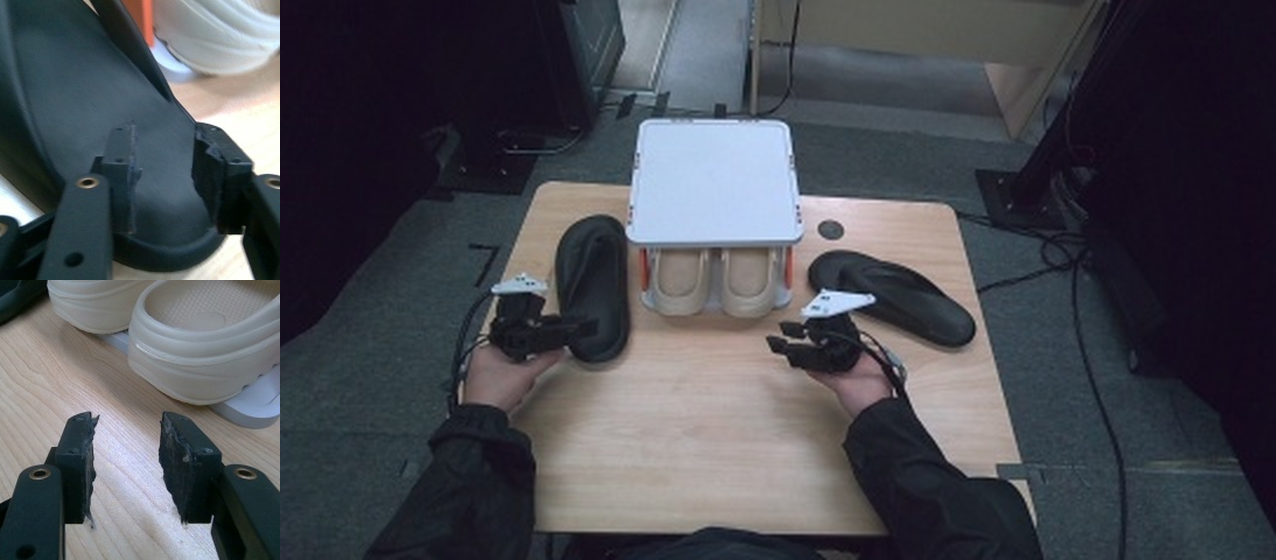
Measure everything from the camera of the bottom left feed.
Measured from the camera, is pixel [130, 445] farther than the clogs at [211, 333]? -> yes
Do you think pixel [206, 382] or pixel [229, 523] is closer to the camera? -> Of the two, pixel [206, 382] and pixel [229, 523], the one nearest the camera is pixel [229, 523].
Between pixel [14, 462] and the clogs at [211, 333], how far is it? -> The actual distance between the clogs at [211, 333] and pixel [14, 462] is close to 15.0 centimeters.
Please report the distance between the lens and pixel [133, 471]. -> The depth of pixel [133, 471] is 16.6 centimeters.
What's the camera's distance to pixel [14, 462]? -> As far as I can tell, pixel [14, 462] is 16.8 centimeters from the camera.
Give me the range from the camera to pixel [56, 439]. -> The scene depth at pixel [56, 439] is 17.9 centimeters.
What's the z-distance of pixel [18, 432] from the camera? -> Along the camera's viewing axis, pixel [18, 432] is 18.2 centimeters out.
